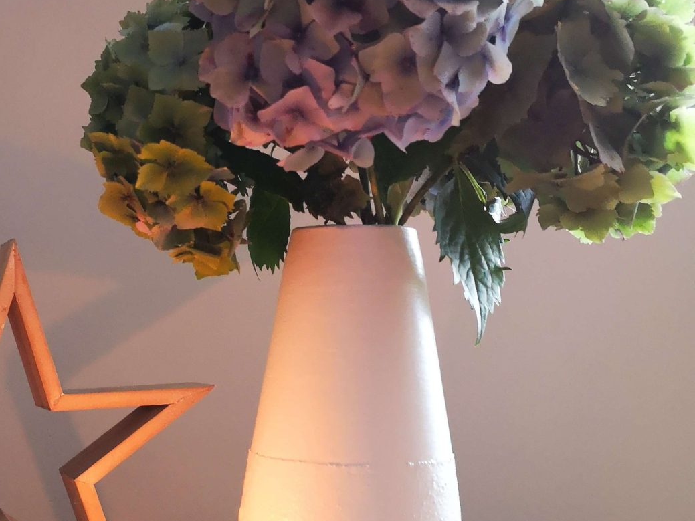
- So how long's the green hydrangea bloom at (163, 140)? Answer in millimeters. Just the number.
= 144
- If you measured straight from the green leaf at (471, 244) to the green hydrangea bloom at (163, 140) with a ruler, what would you get? Answer in millimeters. Just the number.
= 174
- What's the range from the camera to the green leaf at (471, 244)? Answer in millimeters. Just the number.
= 746
- Tell me the distance between the camera and the tall vase at (351, 472). Answer in millimeters. Just the number.
= 739
